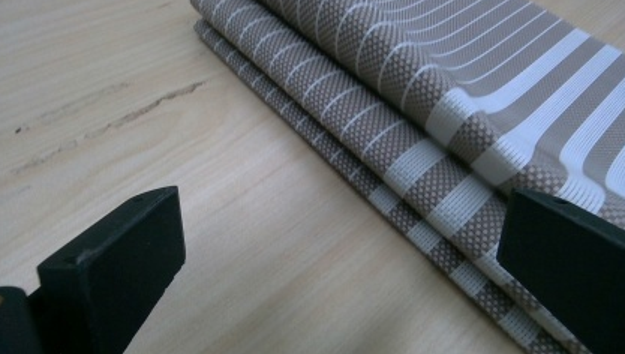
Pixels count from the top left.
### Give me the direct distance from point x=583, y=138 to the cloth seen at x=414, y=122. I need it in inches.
4.6 inches

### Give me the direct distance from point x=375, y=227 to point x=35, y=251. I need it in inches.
5.6 inches

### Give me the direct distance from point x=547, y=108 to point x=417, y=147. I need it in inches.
4.6 inches

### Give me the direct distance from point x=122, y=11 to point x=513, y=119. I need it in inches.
10.0 inches

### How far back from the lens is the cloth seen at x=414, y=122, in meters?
0.139 meters

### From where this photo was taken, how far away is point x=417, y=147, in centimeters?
13.3 centimeters

